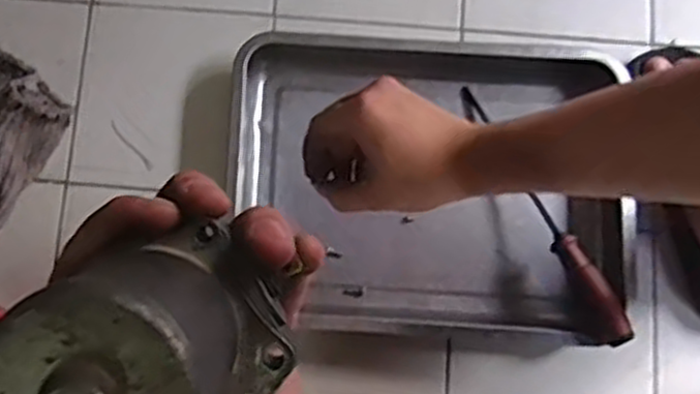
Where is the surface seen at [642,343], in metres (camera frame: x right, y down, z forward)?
(0.278, 0.141, 0.806)

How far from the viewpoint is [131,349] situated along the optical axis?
158mm

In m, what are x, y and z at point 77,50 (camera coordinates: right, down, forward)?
(-0.289, -0.156, 0.810)

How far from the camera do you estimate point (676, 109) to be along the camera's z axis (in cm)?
43.7

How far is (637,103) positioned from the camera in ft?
1.479

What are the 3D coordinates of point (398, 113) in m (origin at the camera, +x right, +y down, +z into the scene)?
(0.030, -0.055, 0.527)

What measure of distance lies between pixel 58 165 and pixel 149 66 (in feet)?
0.459

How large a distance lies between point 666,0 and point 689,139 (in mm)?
506

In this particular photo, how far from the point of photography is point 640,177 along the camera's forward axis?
466mm

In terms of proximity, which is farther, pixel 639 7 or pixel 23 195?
pixel 639 7

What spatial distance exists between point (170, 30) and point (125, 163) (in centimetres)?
15.1

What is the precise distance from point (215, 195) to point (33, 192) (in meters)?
0.619

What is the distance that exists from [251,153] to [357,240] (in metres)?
0.140

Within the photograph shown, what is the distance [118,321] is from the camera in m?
0.158

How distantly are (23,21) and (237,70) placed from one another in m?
0.246

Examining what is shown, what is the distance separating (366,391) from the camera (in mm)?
774

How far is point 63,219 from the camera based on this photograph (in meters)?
0.779

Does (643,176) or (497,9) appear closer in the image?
(643,176)

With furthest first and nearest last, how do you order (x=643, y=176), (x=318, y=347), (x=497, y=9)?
(x=497, y=9) → (x=318, y=347) → (x=643, y=176)

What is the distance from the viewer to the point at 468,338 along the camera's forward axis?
2.542ft

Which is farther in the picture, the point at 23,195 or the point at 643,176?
the point at 23,195

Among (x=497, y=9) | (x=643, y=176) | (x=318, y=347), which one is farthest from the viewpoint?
(x=497, y=9)

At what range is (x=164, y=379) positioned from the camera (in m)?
0.159
